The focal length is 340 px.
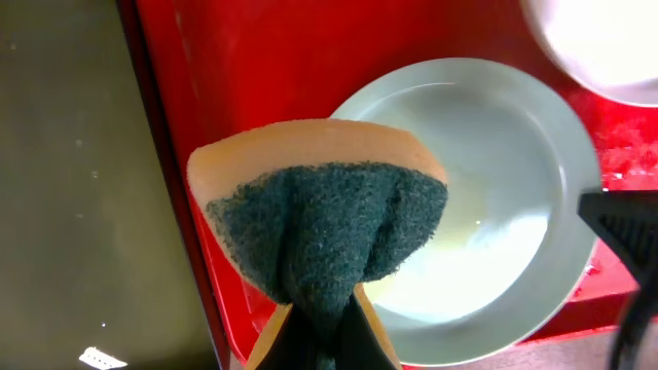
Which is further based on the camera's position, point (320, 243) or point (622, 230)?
point (622, 230)

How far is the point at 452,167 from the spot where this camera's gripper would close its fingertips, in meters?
0.14

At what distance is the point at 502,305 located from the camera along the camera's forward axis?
223 millimetres

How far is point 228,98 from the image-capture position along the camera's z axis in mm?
193

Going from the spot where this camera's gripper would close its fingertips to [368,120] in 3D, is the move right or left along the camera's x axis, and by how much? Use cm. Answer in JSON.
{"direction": "right", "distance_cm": 2.3}

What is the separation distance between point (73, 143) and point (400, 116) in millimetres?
192

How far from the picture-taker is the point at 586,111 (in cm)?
20.4

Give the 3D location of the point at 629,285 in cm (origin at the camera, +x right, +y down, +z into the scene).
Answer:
(20.9, 6.9, 23.1)

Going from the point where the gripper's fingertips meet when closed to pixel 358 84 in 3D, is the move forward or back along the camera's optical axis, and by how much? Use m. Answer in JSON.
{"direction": "forward", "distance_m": 0.100}

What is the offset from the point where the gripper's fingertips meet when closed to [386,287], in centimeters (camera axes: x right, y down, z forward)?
(3.7, 3.3, 12.3)

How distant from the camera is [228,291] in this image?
7.99 inches

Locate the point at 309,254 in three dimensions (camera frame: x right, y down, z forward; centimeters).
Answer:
(-0.5, 1.6, 7.7)

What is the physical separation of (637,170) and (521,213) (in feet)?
0.26

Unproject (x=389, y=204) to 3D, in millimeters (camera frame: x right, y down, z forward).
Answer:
(15, 4, 83)

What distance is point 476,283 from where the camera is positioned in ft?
0.73

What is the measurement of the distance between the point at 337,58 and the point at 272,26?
0.04 meters

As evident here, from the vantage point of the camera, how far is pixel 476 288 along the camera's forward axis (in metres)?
0.22

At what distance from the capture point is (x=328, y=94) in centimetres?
19.6

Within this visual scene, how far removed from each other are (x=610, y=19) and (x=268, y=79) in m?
0.20

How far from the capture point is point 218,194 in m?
0.07

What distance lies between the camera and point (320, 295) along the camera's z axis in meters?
0.07

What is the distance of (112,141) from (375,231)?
0.594 feet

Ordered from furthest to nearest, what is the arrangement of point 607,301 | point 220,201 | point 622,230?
point 607,301, point 622,230, point 220,201

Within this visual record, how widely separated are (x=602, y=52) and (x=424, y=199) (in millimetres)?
193

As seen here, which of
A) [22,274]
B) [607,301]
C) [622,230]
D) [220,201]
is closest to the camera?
[220,201]

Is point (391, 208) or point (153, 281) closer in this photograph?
point (391, 208)

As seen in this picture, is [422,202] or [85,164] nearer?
[422,202]
